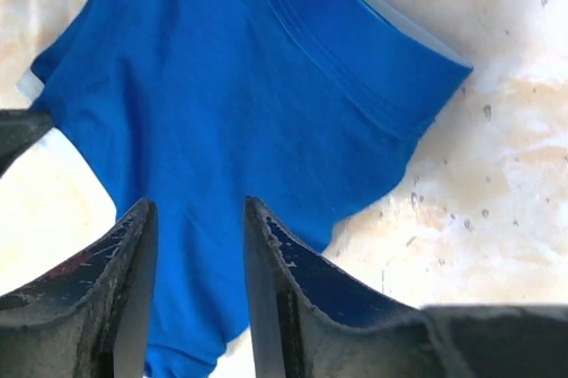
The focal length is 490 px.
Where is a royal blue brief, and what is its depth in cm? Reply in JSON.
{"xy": [238, 87], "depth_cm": 21.9}
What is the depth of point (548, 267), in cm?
16.7
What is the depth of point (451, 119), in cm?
17.8
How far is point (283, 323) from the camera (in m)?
0.074
